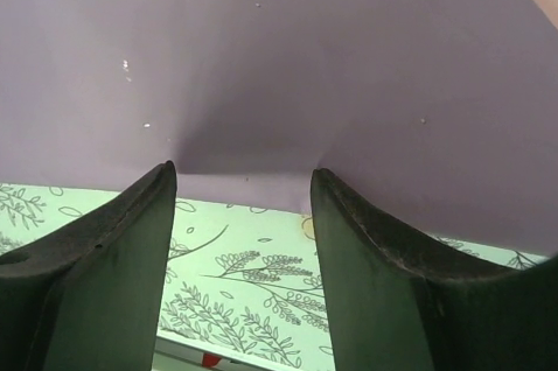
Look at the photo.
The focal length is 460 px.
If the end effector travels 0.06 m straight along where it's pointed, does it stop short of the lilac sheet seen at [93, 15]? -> no
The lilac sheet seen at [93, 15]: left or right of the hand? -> left
